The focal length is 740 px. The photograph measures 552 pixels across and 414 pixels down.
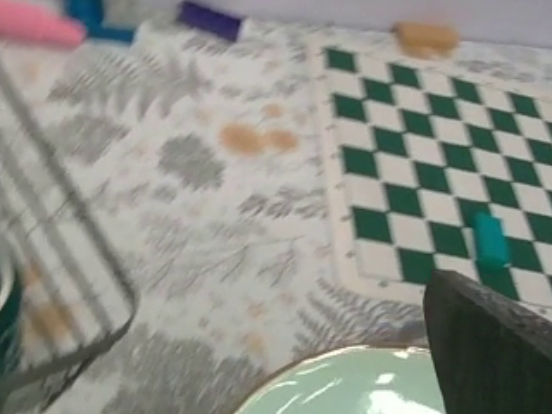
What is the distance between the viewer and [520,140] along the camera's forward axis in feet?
2.633

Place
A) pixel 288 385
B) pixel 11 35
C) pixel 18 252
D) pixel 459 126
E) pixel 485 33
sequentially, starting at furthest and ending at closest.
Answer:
pixel 485 33, pixel 459 126, pixel 11 35, pixel 18 252, pixel 288 385

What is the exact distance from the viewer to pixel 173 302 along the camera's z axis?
0.524 m

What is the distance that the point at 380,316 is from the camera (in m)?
0.584

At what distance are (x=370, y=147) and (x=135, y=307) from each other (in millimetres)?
323

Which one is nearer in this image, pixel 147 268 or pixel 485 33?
pixel 147 268

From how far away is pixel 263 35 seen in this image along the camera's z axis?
77.1 cm

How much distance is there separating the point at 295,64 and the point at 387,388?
472mm

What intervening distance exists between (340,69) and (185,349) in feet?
1.264

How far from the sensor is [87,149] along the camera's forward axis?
58.8 centimetres

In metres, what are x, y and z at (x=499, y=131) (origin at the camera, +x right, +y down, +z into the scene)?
(0.232, -0.079, 0.799)

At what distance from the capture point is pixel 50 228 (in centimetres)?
52.6

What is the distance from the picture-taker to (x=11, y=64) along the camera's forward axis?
2.029 feet

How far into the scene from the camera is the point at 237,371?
50.7 centimetres

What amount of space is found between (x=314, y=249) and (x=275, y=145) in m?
0.113

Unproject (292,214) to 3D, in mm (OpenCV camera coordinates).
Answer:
(12, 6, 620)

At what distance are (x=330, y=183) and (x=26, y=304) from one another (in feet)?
0.952

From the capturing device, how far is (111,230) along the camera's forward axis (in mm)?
545

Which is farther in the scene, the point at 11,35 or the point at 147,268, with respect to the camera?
the point at 11,35

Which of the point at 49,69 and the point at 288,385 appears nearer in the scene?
the point at 288,385

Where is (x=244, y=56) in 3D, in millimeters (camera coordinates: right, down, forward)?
(-33, -150, 737)

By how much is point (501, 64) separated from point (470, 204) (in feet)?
0.861

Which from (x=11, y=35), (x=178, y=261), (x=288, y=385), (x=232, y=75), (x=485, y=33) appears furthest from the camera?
(x=485, y=33)
